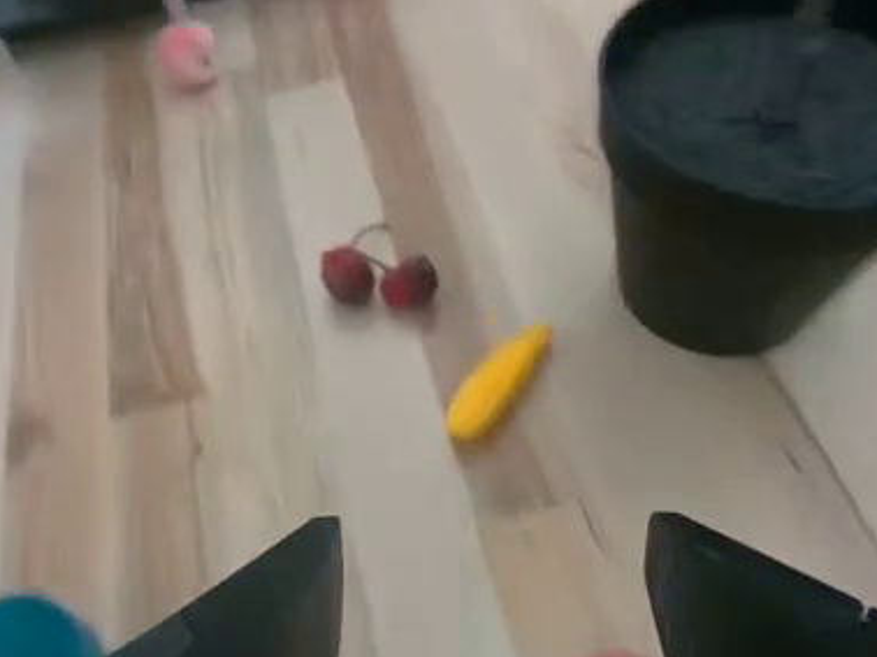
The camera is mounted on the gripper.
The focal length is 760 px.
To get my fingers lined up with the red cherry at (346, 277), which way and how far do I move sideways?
4.4 centimeters left, roughly.

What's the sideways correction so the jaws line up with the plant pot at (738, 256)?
8.7 centimeters right or so.

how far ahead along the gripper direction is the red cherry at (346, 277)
Roughly 21.9 centimeters ahead of the tips.

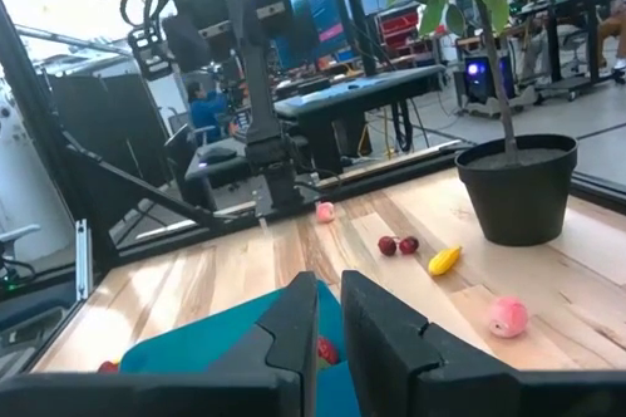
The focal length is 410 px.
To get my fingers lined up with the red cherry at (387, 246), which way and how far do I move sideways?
11.1 centimeters right, roughly.

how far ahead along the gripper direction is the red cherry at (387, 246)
Roughly 37.1 centimeters ahead of the tips.

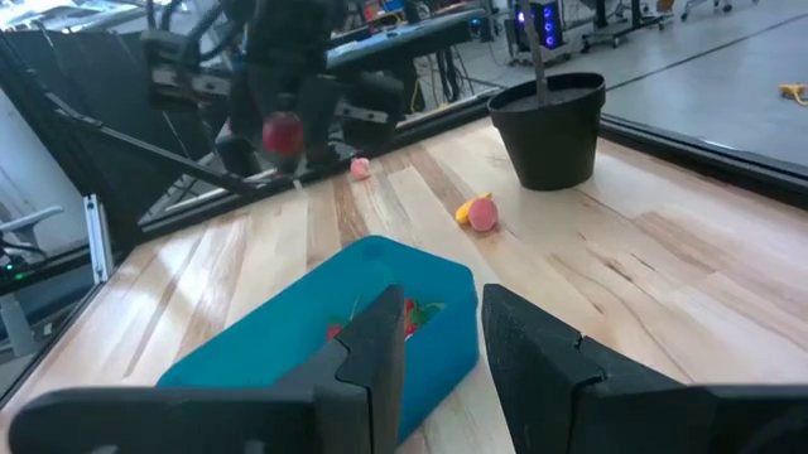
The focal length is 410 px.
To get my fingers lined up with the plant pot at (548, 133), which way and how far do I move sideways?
13.2 centimeters right, roughly.

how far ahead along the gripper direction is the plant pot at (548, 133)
Roughly 32.1 centimeters ahead of the tips.

